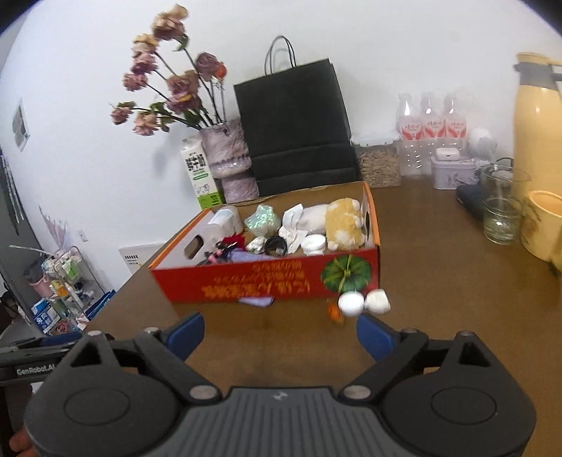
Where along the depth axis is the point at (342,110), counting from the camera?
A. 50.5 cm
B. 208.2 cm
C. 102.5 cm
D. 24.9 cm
A
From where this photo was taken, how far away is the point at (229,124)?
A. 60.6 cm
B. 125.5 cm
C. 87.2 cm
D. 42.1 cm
A
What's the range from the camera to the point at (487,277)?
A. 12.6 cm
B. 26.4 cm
B
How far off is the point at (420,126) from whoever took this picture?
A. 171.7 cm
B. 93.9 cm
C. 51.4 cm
C
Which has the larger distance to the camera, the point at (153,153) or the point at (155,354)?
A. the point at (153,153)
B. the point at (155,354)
A
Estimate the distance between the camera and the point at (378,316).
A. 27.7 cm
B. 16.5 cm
A
